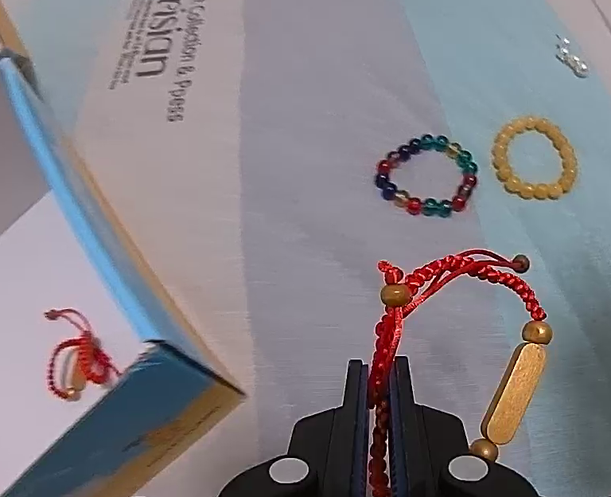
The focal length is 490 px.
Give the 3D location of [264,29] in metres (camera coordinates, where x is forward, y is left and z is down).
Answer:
(0.401, 0.041, -0.192)

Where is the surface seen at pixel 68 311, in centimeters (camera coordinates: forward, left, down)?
(29.5, 15.7, 4.0)

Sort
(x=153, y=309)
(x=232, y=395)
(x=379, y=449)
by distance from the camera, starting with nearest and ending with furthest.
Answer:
(x=379, y=449)
(x=153, y=309)
(x=232, y=395)

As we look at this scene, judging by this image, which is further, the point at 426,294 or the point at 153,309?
the point at 153,309

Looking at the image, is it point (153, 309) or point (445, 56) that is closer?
point (153, 309)

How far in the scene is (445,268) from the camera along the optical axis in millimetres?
127

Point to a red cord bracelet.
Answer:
(460,288)

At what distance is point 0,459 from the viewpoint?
25.8 cm

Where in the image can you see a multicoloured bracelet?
(428, 174)

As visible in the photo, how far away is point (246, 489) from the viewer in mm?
71

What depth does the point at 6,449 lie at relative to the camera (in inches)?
10.25

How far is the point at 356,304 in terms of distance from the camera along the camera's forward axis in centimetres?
27.6

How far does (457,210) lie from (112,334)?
228mm

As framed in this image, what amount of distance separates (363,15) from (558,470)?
14.98 inches

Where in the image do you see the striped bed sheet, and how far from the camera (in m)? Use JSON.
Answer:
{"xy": [301, 73], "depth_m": 0.366}

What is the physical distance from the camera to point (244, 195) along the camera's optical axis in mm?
318

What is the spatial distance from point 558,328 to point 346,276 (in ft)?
0.425

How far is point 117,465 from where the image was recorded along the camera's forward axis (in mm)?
199

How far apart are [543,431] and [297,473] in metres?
0.213

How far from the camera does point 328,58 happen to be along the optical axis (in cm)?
37.1
